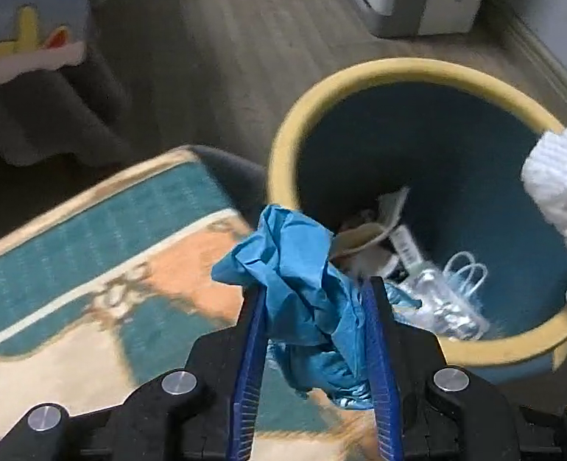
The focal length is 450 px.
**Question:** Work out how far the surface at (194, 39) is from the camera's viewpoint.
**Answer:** Depth: 775 millimeters.

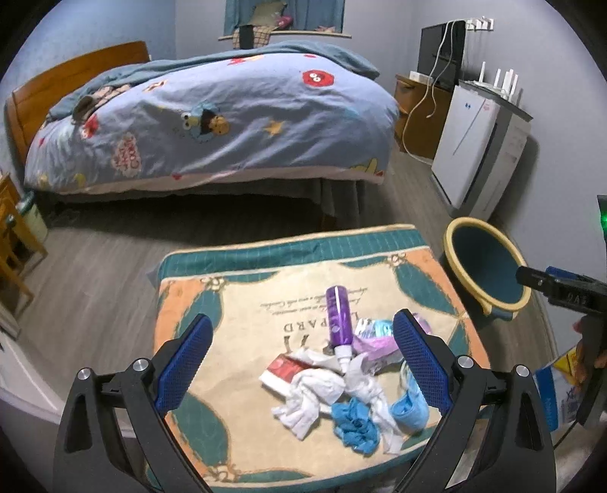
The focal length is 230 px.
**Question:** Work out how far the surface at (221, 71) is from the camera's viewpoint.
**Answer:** Depth: 489 millimeters.

